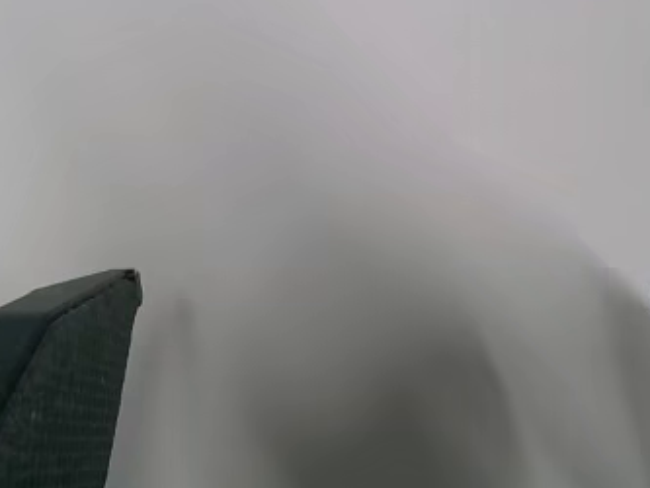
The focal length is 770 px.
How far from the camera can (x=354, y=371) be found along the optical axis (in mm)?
119

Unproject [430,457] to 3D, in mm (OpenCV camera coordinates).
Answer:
(15, 31, 113)

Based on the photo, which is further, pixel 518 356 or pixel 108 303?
pixel 518 356

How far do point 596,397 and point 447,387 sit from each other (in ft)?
0.073

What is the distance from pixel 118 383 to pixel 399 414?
1.68 inches

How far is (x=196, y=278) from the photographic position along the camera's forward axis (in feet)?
0.420

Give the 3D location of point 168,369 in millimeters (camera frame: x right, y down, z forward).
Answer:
(-24, 19, 119)

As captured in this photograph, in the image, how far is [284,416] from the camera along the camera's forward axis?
115 mm

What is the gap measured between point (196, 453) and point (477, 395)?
0.042m

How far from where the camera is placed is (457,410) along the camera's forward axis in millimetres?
116

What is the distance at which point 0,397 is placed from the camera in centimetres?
6.4

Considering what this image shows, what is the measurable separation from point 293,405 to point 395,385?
0.016m

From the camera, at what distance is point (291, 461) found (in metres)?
0.111

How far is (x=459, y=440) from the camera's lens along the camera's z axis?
0.114 meters

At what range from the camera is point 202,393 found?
0.117 m

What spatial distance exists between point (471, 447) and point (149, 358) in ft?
0.165

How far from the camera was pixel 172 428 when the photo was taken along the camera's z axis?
113 millimetres

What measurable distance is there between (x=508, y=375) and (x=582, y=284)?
21 millimetres

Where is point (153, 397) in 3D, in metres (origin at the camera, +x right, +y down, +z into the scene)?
(-0.026, 0.023, 0.116)

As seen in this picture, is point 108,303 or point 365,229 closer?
point 108,303
